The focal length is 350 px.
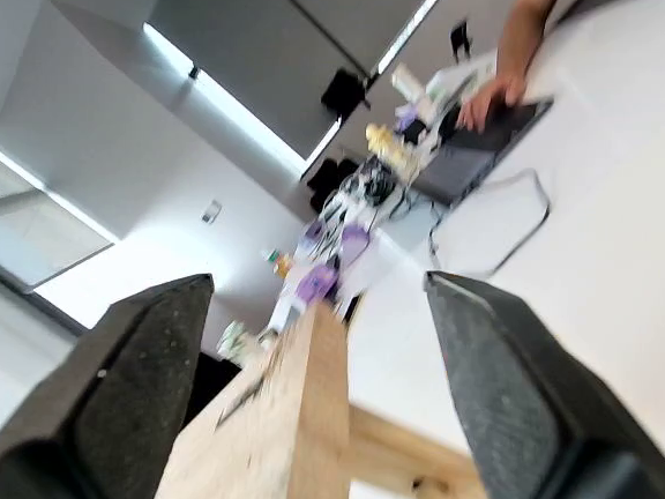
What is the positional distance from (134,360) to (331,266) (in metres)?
0.82

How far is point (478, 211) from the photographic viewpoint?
1.813 feet

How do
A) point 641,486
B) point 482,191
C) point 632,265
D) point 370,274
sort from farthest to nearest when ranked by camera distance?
point 370,274 > point 482,191 > point 632,265 > point 641,486

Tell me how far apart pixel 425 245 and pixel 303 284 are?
34.4 centimetres

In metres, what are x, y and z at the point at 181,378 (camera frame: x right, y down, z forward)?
(-0.036, 0.031, 0.083)

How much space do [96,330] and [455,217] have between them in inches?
23.71

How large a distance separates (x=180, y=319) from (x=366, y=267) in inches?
28.87

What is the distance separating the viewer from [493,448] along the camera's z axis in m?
0.07

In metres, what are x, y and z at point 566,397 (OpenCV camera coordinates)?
(0.036, 0.023, 0.054)

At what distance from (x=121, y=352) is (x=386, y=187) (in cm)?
99.1

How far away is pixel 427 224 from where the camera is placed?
26.70 inches

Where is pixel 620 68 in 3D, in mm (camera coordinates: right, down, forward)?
(388, -243, 482)

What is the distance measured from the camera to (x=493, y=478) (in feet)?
0.22

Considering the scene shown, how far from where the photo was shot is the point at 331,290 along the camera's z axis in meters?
0.89

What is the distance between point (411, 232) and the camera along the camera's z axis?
71.7 centimetres

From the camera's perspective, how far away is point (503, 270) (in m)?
0.42

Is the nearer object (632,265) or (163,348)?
(163,348)

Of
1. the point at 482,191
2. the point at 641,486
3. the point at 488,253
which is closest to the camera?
the point at 641,486

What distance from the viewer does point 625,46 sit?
0.50m

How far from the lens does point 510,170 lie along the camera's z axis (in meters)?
0.55

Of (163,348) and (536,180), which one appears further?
(536,180)

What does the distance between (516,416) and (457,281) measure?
34mm
